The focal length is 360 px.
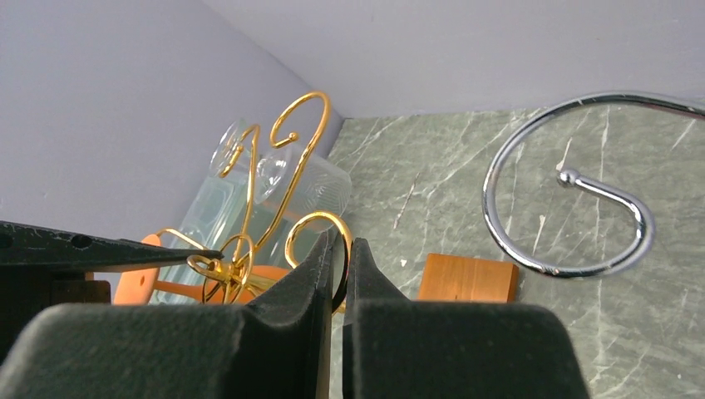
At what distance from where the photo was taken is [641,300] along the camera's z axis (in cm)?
34.1

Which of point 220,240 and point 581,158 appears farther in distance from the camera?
point 220,240

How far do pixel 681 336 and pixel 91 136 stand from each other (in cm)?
79.5

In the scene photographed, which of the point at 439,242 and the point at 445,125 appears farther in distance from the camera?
the point at 445,125

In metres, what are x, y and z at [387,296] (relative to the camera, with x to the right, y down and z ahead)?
(0.006, 0.023, 0.083)

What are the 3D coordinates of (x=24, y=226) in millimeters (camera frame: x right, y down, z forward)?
(-168, 14, 179)

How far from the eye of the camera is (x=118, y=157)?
0.607m

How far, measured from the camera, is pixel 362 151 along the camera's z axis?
0.749 m

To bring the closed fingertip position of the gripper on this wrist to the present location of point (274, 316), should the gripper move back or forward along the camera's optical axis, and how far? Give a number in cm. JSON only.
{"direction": "back", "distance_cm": 8.0}

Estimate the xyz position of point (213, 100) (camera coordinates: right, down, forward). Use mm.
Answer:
(-280, -186, 690)

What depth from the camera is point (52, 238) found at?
7.44 inches

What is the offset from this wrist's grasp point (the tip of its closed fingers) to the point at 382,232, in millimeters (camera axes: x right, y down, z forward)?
(45, 40, 463)

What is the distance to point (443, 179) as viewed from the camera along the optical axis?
1.870 feet

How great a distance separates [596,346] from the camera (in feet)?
1.146

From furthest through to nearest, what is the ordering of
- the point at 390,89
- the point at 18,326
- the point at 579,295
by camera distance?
1. the point at 390,89
2. the point at 579,295
3. the point at 18,326

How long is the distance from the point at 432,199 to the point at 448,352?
548 millimetres

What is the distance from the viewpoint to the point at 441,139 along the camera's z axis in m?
0.612

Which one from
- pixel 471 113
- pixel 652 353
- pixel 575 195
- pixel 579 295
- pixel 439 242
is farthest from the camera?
pixel 471 113

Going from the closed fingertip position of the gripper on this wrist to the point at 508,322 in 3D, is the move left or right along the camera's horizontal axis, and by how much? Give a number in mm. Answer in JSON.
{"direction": "right", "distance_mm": 19}

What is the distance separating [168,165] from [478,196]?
0.542 metres

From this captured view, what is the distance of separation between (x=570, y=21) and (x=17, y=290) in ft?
1.632

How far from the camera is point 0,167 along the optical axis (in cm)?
51.7

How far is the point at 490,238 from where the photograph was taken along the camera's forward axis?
1.547 feet

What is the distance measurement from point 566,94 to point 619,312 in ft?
0.907

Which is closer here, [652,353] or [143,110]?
[652,353]

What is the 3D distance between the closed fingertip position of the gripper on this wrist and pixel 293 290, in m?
0.062

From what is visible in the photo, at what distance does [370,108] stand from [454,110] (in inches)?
8.00
